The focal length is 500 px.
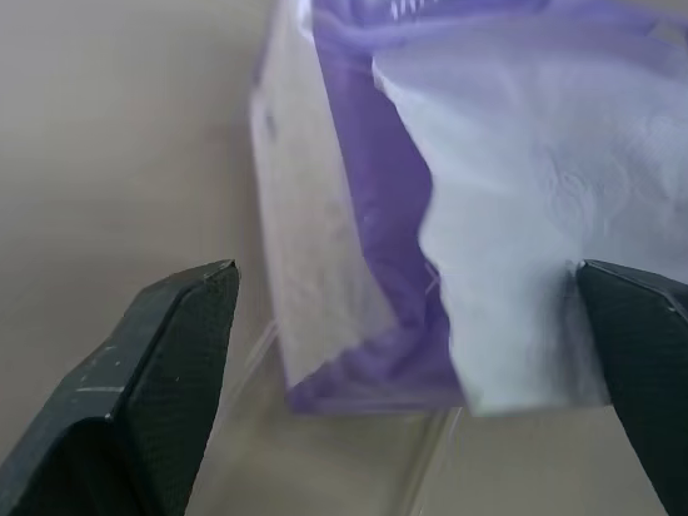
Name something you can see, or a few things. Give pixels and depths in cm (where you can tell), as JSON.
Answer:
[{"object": "clear plastic phone case", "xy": [328, 494]}, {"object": "white tissue sheet", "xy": [552, 269], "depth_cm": 9.7}]

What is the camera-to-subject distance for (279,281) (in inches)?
5.15

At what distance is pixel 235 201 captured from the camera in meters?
0.144

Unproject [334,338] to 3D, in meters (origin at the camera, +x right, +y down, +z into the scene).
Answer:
(-0.002, 0.018, 0.111)

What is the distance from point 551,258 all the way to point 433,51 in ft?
0.179

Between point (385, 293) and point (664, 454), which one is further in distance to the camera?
point (385, 293)

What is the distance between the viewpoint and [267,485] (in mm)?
121

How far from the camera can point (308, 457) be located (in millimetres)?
126

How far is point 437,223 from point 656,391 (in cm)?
4.5

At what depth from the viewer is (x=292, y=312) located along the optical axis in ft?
0.413

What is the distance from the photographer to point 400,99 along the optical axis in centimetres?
10.3

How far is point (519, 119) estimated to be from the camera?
4.33 inches

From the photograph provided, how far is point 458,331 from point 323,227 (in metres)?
0.040

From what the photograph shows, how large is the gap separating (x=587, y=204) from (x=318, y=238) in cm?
6.0

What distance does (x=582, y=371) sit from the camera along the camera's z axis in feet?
0.295

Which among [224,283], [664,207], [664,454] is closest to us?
[664,454]

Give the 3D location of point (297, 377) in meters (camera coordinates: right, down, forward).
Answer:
(-0.012, 0.031, 0.128)

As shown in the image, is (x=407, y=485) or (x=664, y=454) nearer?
(x=664, y=454)
